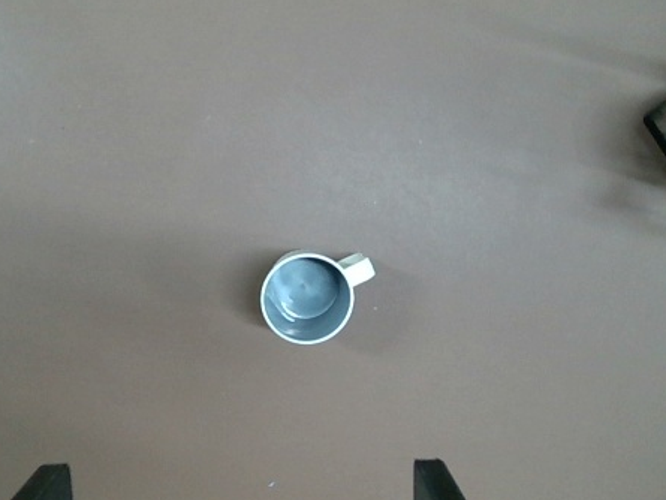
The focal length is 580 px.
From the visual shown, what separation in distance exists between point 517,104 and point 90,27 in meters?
0.451

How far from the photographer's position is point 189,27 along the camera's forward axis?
0.591 meters

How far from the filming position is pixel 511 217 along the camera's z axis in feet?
2.074

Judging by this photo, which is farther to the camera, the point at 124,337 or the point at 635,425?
the point at 635,425

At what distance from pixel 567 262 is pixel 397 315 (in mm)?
190

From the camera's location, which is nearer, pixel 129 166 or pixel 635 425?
pixel 129 166

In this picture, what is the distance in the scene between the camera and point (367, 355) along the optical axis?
2.075 feet

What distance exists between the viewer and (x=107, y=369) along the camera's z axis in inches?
24.08

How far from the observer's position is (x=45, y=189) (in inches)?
23.33

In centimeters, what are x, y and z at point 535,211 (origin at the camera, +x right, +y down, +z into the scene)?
(21.3, -4.0, 63.4)

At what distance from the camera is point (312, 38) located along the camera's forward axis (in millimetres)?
602

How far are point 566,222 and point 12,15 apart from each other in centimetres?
62.2

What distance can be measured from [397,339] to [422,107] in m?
0.247

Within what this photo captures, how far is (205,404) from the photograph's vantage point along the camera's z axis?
2.044ft

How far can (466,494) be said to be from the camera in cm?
65.2

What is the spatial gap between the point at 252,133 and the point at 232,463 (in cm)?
36.0

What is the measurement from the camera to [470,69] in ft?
2.024

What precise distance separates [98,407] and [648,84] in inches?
26.83

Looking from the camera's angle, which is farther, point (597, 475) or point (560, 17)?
point (597, 475)

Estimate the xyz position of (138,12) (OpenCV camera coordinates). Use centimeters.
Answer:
(-20.2, -24.6, 58.6)

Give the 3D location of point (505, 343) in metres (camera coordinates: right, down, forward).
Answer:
(0.185, 0.102, 0.642)
